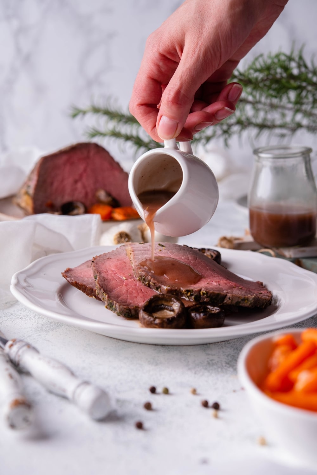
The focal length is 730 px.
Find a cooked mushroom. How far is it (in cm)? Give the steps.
Position in the image: (163, 312)
Endpoints: (139, 312), (185, 312)
Size in pixels = 185 - 139 = 46 px
Physical size ≈ 3.4 cm
Distance = focal length * physical size / size in pixels = 730 * 3.4 / 46 = 54.0 cm
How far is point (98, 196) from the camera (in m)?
0.89
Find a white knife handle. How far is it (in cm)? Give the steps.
Position in the image: (59, 378)
Endpoints: (6, 344), (109, 412)
Size in pixels = sqrt((109 - 6)^2 + (412 - 344)^2) = 123 px
Physical size ≈ 7.8 cm
Distance = focal length * physical size / size in pixels = 730 * 7.8 / 123 = 46.3 cm
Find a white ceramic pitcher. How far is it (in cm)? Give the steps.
Position in the image: (177, 181)
Endpoints: (151, 150), (201, 227)
Size in pixels = sqrt((201 - 151)^2 + (227 - 150)^2) = 92 px
Physical size ≈ 7.3 cm
Distance = focal length * physical size / size in pixels = 730 * 7.3 / 92 = 57.9 cm
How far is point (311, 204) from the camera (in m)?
0.72
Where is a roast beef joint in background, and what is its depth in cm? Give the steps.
Position in the image: (74, 180)
Endpoints: (18, 192), (125, 172)
Size in pixels = sqrt((125 - 18)^2 + (192 - 172)^2) = 109 px
Physical size ≈ 13.3 cm
Distance = focal length * physical size / size in pixels = 730 * 13.3 / 109 = 89.1 cm
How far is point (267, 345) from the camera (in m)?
0.44
